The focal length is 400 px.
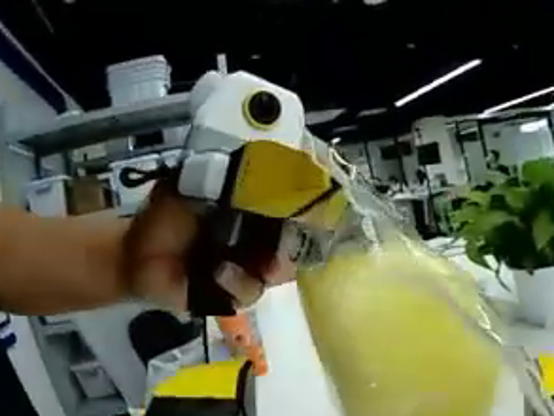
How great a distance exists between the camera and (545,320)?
1.933 feet

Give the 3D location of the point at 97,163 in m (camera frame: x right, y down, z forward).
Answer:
(-1.631, -0.360, 3.299)

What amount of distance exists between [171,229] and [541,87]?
18.914 feet

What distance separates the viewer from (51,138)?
7.481 ft

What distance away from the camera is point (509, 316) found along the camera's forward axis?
706mm

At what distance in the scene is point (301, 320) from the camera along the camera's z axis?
115.9cm

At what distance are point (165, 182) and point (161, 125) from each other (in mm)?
2551

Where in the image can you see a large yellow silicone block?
[398, 356]

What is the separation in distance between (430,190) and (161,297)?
5.507 metres

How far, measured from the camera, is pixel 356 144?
19.534 feet

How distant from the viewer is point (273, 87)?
0.258 metres

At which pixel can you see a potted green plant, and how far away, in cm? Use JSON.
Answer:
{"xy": [549, 233], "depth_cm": 49.7}

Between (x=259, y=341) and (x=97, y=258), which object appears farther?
(x=259, y=341)

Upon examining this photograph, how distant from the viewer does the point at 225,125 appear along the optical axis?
245mm

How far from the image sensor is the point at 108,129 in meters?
2.399

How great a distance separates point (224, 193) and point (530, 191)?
0.579 metres

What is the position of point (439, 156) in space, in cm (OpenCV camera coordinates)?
(228.5, -74.2, 527.7)

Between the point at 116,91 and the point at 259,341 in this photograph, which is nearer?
the point at 259,341

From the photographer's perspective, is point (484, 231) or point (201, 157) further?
point (484, 231)
